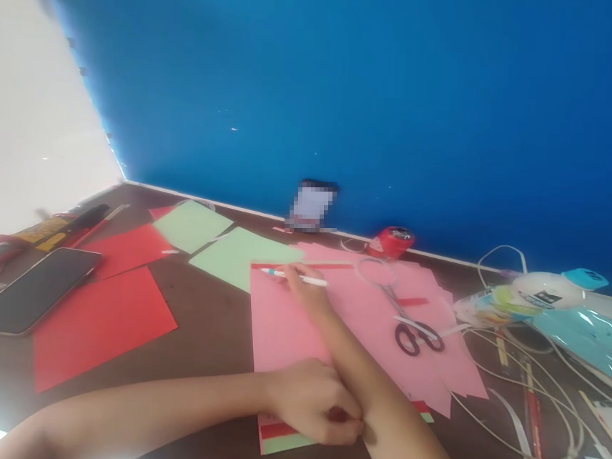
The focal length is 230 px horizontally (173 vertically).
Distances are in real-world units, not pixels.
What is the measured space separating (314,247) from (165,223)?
1.066 feet

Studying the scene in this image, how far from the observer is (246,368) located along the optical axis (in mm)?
299

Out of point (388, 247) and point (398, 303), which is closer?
point (398, 303)

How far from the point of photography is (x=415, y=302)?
455mm

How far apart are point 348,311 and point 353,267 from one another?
0.375 feet

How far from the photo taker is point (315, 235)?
542 mm

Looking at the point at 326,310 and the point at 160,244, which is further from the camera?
the point at 160,244

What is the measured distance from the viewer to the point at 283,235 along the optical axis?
1.684ft

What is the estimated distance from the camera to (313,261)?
18.69 inches

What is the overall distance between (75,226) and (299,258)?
17.12 inches

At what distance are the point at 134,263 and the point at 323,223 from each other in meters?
0.39

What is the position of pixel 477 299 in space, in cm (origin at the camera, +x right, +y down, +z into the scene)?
(28.0, 15.3, 43.1)

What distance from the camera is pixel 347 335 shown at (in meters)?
0.34

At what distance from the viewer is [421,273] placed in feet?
1.73

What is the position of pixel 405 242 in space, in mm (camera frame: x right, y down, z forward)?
(190, 33, 476)

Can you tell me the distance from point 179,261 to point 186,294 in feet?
0.28

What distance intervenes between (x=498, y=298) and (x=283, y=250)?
358mm

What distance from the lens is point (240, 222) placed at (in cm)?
51.0

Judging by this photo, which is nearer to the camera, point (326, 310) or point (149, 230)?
point (326, 310)

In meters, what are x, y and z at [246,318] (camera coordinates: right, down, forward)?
(-0.091, 0.179, 0.349)

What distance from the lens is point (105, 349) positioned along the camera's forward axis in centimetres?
26.5
